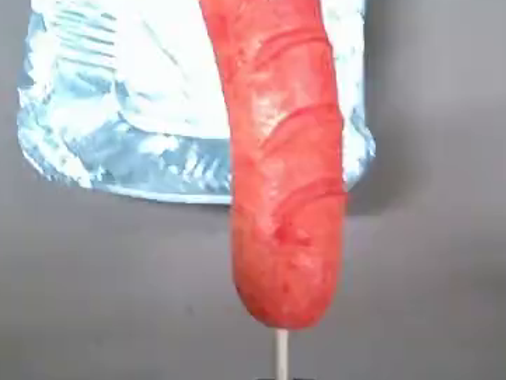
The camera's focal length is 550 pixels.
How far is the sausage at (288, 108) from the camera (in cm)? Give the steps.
Real size ≈ 2.4 cm
Edge pixels: (227, 117), (336, 102)
Size in the image = √((336 - 227)² + (117 - 102)²) = 110 px
Distance from the camera = focal length · real size / size in the image = 550 · 2.4 / 110 = 12.0 cm
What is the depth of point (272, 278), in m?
0.118
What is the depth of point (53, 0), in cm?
24.1
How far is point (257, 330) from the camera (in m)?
0.301
